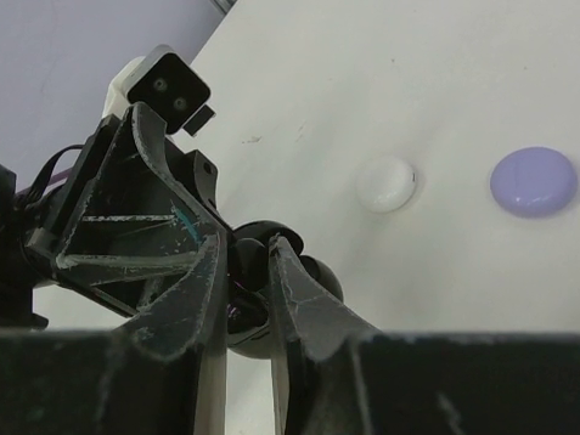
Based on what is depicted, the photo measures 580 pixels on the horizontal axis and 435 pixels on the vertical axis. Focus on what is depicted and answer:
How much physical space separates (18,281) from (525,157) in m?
0.336

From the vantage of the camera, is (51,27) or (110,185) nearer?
(110,185)

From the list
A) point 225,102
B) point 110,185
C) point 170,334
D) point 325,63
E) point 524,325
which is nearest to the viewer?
point 170,334

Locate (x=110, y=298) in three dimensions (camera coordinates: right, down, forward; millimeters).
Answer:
(-85, 38, 221)

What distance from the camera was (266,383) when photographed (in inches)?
14.45

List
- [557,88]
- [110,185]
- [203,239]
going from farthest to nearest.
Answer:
[557,88], [110,185], [203,239]

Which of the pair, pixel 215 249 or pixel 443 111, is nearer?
pixel 215 249

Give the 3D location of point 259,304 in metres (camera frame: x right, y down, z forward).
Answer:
(-0.010, 0.028, 0.157)

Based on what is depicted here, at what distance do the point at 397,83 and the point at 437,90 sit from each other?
4.6 cm

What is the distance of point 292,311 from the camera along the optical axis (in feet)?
0.290

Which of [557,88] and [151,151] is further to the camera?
[557,88]

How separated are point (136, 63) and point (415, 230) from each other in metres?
0.229

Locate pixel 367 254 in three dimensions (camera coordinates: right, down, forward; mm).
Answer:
(60, 28, 375)

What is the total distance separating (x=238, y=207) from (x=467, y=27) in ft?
0.912

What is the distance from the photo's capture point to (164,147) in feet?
0.804

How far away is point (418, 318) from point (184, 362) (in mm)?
301

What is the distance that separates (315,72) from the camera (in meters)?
0.538

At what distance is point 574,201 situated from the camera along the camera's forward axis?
309 millimetres

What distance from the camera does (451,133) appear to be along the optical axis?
1.277ft

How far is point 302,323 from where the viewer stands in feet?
0.268

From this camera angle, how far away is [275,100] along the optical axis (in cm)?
55.5

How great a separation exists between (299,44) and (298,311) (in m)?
0.553

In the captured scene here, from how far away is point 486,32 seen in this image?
42.3cm
